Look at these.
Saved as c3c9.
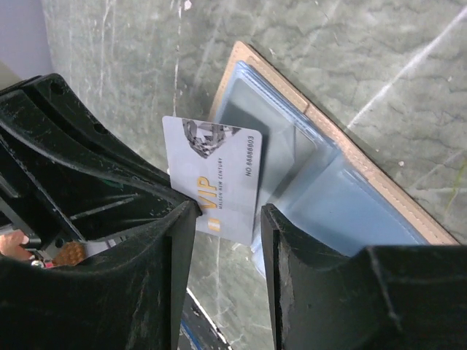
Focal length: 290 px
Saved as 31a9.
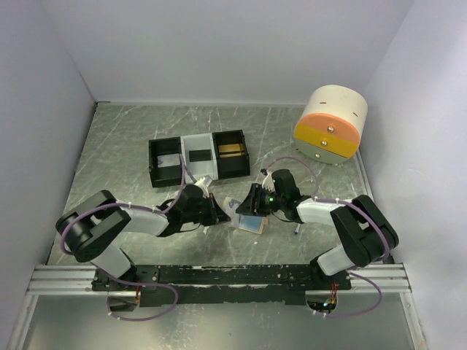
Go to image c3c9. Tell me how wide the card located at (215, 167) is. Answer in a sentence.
To fit around the card located at (215, 167), the fingers should spread 5 cm.
